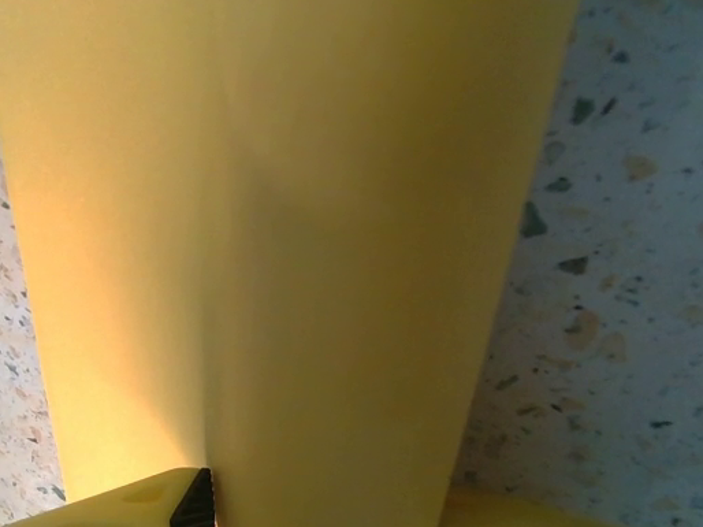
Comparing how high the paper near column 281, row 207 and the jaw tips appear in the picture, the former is higher.
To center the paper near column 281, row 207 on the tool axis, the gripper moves 0.3cm left and 5.2cm up.
